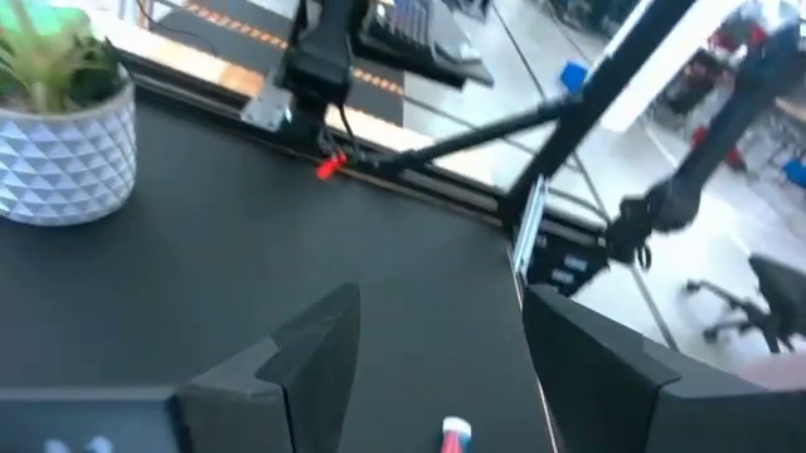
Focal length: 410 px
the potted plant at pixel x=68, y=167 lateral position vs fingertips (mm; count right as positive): -296
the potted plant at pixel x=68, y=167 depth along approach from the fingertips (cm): 24.0
